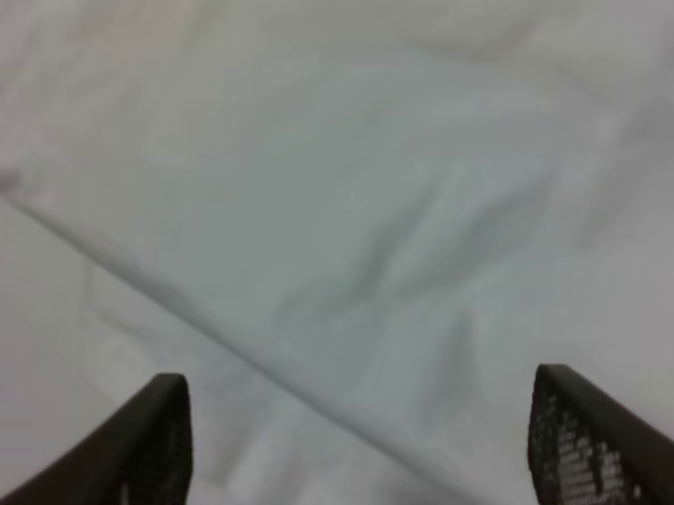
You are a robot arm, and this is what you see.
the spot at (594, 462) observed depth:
9 cm.
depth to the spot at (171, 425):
11 cm.
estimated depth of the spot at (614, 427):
9 cm.
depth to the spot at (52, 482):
8 cm.
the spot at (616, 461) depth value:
9 cm.
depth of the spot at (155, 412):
10 cm.
